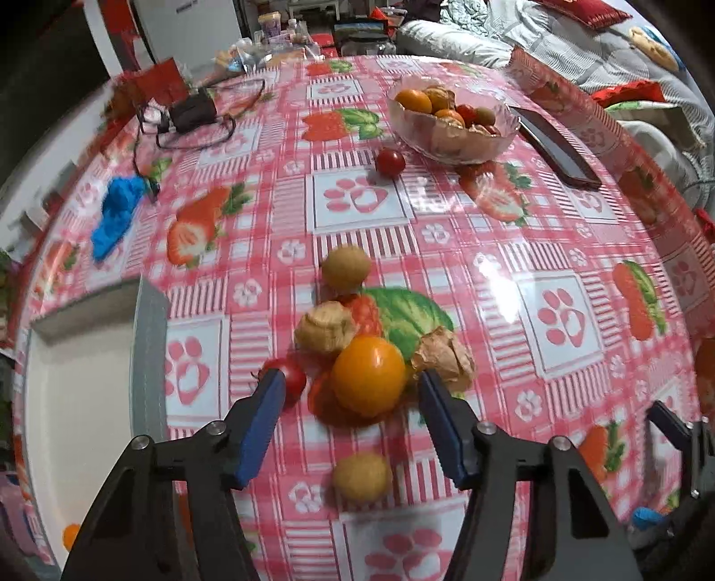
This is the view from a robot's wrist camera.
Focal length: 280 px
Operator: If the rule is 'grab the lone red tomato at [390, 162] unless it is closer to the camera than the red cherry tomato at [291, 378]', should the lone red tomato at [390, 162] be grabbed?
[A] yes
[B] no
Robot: A
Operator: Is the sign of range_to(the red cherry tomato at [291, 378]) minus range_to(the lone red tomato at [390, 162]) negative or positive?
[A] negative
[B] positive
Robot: A
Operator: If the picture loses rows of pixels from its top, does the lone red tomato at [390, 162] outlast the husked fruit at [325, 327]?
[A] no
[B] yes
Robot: A
